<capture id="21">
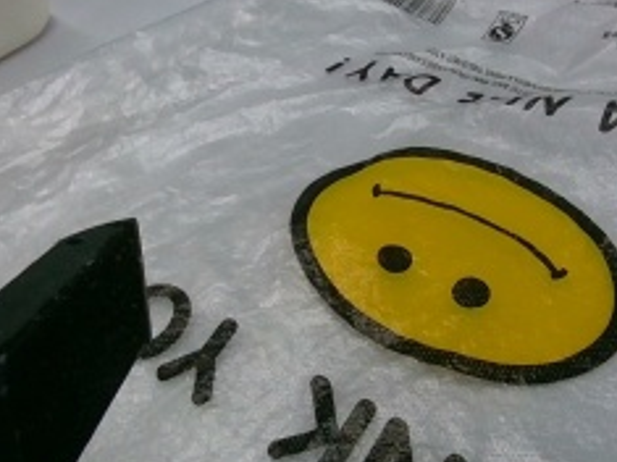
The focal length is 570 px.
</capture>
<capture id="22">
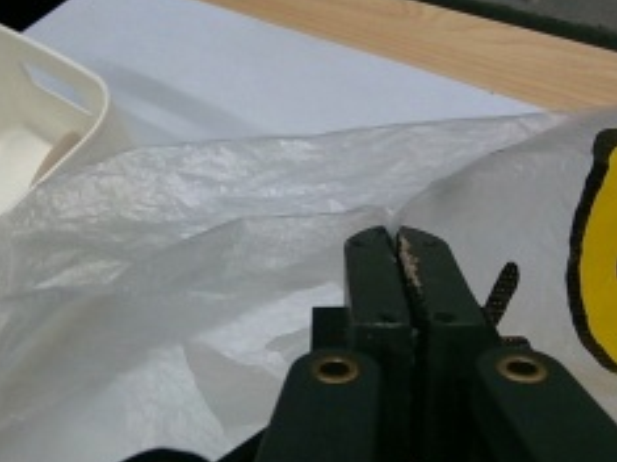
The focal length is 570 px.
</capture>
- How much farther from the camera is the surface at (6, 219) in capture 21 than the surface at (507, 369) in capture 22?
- 6.7 in
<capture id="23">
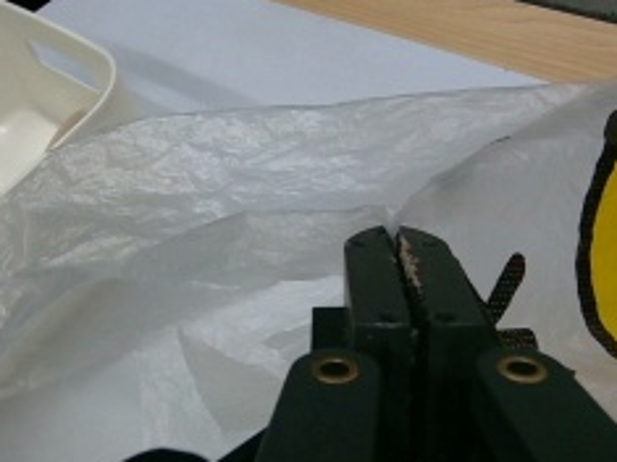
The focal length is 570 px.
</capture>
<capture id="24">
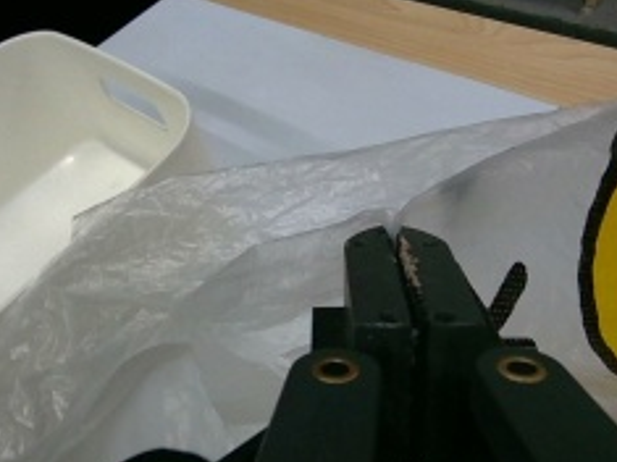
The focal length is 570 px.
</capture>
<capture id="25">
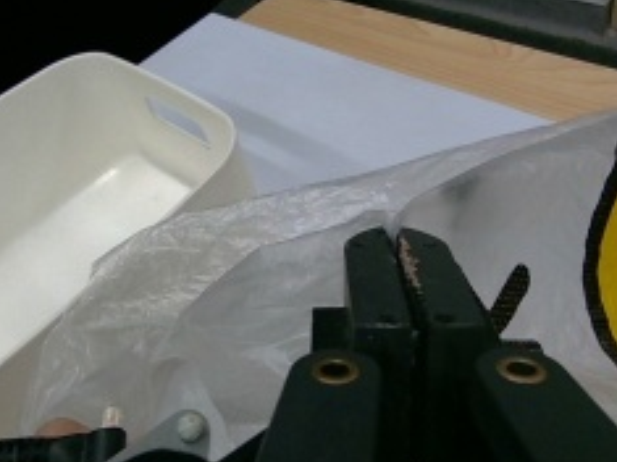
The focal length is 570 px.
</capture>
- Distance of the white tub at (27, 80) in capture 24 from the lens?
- About 15.5 in
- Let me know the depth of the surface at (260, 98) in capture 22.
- About 15.6 in
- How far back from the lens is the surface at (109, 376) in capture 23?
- About 11.0 in
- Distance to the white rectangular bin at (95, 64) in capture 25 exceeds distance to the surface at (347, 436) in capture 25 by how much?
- About 13.2 in
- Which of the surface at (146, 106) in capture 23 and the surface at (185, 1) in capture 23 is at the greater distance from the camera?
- The surface at (185, 1) in capture 23
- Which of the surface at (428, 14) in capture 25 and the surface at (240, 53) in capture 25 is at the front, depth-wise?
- The surface at (240, 53) in capture 25
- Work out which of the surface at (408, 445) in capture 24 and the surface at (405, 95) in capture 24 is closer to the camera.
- The surface at (408, 445) in capture 24
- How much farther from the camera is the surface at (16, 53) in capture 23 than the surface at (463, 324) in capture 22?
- 11.5 in
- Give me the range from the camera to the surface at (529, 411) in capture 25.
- About 2.3 in
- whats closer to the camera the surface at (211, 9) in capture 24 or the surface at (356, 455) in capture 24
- The surface at (356, 455) in capture 24
